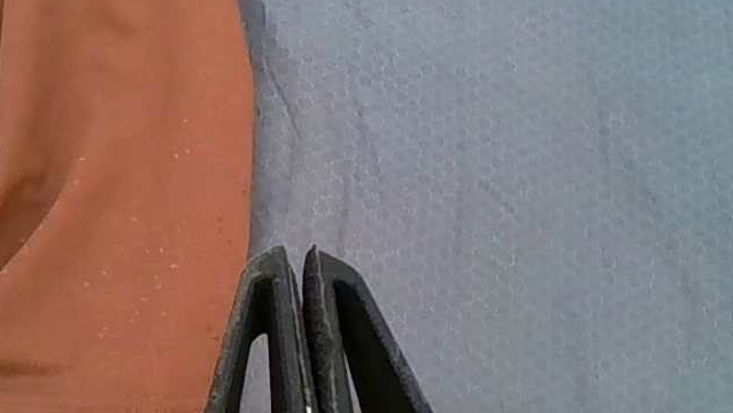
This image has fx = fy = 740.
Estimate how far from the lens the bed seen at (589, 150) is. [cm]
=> 39.4
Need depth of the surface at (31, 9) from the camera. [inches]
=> 13.1
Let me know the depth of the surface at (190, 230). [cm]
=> 32.8
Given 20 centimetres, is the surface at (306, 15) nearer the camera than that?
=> no
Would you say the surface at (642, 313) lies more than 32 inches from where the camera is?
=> no
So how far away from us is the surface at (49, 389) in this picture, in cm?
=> 29.6
